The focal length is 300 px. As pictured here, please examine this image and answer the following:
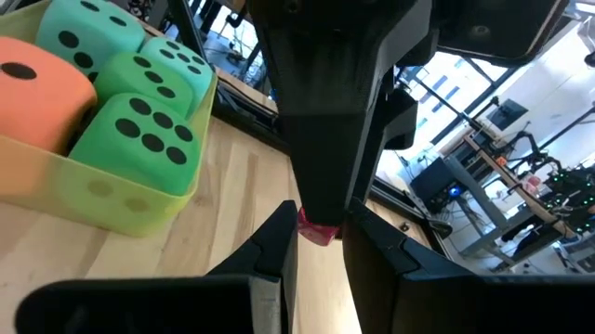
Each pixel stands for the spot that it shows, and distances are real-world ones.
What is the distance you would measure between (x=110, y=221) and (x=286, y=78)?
21.0 cm

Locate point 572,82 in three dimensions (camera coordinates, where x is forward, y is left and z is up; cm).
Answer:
(370.5, -342.8, 103.5)

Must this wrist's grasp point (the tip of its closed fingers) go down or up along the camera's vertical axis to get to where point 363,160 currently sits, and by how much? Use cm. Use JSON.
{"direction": "up", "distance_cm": 2.1}

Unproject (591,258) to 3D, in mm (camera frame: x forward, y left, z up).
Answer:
(3059, -3023, -950)

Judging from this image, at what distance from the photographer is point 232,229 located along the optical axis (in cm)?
32.5

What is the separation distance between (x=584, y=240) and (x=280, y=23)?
14.398 feet

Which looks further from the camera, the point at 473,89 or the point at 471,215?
the point at 473,89

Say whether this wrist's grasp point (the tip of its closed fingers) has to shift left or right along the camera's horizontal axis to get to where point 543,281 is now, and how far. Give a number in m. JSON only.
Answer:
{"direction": "right", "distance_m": 0.018}

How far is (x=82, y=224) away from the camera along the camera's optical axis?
23.4 centimetres

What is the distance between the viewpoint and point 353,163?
0.090 meters

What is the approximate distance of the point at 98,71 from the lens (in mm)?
309

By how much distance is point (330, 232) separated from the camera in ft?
0.317

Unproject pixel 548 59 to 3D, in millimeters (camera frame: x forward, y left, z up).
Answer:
(4077, -3445, 1444)

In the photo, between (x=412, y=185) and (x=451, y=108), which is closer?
(x=412, y=185)

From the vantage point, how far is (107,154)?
19.9 cm

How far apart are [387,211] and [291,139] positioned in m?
0.546

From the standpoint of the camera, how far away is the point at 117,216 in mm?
230

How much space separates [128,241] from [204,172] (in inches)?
5.16

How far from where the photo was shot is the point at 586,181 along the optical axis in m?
2.846

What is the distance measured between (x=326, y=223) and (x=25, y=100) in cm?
20.5

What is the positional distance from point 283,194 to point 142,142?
0.793 feet

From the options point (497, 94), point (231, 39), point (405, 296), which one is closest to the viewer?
point (405, 296)

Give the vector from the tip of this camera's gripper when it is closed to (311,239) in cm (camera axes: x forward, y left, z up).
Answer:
(-0.9, 0.5, -0.6)

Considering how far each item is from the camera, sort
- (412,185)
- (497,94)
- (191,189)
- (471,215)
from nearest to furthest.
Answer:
(191,189) → (471,215) → (412,185) → (497,94)

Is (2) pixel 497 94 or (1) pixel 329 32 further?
(2) pixel 497 94

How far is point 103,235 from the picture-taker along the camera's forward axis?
238 mm

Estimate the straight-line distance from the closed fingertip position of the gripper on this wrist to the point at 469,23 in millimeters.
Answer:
107
